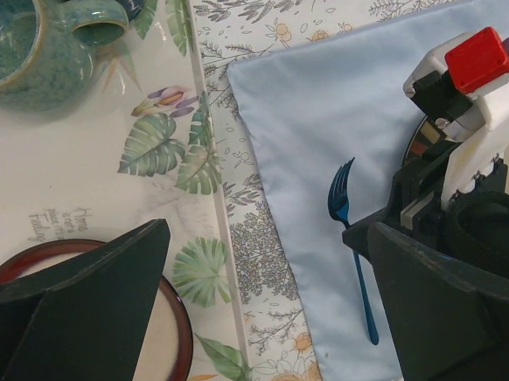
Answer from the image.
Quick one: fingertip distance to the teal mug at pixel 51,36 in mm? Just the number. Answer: 211
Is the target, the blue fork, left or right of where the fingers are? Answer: right
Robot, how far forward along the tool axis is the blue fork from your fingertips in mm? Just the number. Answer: 126
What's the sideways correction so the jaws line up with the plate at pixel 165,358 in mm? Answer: left: 101
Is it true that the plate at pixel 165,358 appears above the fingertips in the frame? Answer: no
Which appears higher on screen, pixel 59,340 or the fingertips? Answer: the fingertips
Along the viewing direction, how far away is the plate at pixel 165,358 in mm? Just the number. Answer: 334
